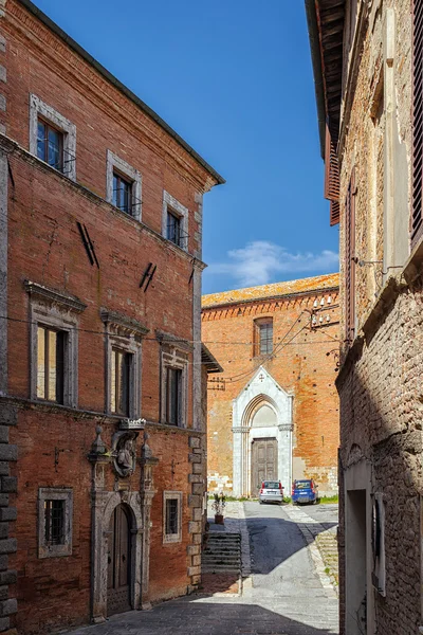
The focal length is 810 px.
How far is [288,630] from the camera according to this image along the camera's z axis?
15523mm

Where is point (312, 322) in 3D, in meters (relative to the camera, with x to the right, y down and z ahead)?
(4.98, 0.23, 40.00)

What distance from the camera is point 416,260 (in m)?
4.96

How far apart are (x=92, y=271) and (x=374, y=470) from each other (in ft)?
35.1

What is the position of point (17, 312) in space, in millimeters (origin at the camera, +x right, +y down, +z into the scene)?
(-3450, -85, 14414)

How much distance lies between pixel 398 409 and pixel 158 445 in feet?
45.5

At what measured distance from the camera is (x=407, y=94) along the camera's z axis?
19.3 feet

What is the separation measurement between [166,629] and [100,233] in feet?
26.8

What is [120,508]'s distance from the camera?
17.9 meters

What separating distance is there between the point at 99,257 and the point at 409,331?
12.5 m

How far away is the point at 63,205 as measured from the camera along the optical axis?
1611 centimetres

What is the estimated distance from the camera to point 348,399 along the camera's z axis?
10.8 metres

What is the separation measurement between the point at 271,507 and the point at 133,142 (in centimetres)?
2122

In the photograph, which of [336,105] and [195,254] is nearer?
[336,105]

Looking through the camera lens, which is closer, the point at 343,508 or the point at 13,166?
the point at 343,508

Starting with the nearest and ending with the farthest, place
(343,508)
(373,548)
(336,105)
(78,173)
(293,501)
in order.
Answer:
(373,548), (343,508), (336,105), (78,173), (293,501)

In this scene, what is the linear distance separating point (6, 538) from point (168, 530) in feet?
22.1

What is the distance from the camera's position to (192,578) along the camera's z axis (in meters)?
20.6

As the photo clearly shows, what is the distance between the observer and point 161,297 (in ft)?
65.8

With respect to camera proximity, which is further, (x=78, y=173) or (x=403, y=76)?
(x=78, y=173)

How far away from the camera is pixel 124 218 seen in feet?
60.2

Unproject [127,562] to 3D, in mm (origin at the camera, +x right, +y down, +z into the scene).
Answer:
(-1862, 5422, 17953)

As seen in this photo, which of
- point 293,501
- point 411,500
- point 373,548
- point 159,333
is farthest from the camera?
point 293,501
